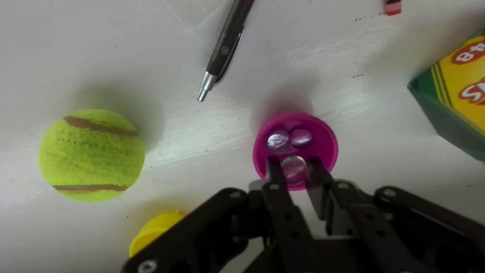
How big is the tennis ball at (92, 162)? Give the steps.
Actual size ≈ 5.9 cm
Edges: (92, 109), (92, 201)
Apparent size = 201 − 109 = 92 px
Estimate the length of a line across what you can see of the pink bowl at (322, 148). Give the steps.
Actual size ≈ 5.5 cm
Edges: (253, 148), (336, 139)
Apparent size = √((336 − 253)² + (148 − 139)²) = 83 px
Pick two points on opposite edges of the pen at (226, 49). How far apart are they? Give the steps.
Actual size ≈ 1.3 cm
Edges: (215, 45), (233, 53)
Apparent size = √((233 − 215)² + (53 − 45)²) = 20 px
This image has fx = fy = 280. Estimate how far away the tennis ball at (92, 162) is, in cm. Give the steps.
Depth = focal length × actual size ÷ apparent size = 280 × 5.9 ÷ 92 = 18.0 cm
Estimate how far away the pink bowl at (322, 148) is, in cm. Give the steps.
Depth = focal length × actual size ÷ apparent size = 280 × 5.5 ÷ 83 = 18.6 cm
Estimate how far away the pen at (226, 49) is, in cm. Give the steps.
Depth = focal length × actual size ÷ apparent size = 280 × 1.3 ÷ 20 = 18.2 cm
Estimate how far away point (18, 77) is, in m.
0.20
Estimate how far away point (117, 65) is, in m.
0.20
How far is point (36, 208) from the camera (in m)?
0.25
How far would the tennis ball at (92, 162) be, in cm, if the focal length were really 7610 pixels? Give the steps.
Depth = focal length × actual size ÷ apparent size = 7610 × 5.9 ÷ 92 = 488.0 cm
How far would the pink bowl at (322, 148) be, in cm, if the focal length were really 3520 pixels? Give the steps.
Depth = focal length × actual size ÷ apparent size = 3520 × 5.5 ÷ 83 = 233.3 cm
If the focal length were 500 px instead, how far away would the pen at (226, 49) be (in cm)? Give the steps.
Depth = focal length × actual size ÷ apparent size = 500 × 1.3 ÷ 20 = 32.5 cm
